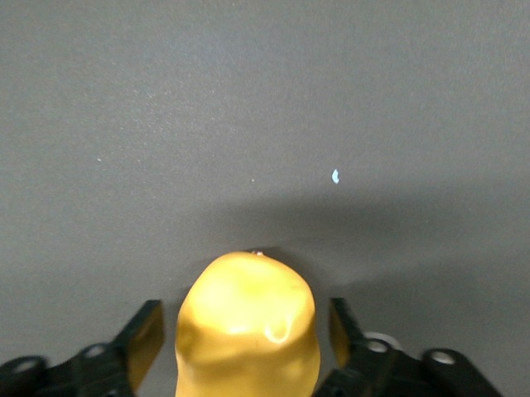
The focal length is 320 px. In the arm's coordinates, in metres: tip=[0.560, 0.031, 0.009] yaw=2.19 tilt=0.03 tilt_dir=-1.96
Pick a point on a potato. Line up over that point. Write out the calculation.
Potato: at (248, 322)
Going straight down, the gripper lands at: (247, 323)
Error right in the image ≈ 0.004 m
Error up in the image ≈ 0.016 m
Image right, in the arm's axes = (cos(yaw), sin(yaw)) = (cos(2.19), sin(2.19)) = (-0.580, 0.814)
Image up, in the arm's axes = (-sin(yaw), cos(yaw)) = (-0.814, -0.580)
Move = error right × image right + error up × image up = 0.004 × (-0.580, 0.814) + 0.016 × (-0.814, -0.580) = (-0.015, -0.006) m
Goal = tip + move = (0.560, 0.031) + (-0.015, -0.006) = (0.545, 0.025) m
Length of the move = √((-0.015)² + (-0.006)²) = 0.016 m
Lined up before the move (within 0.02 m)? 0.016 < 0.02, so yes
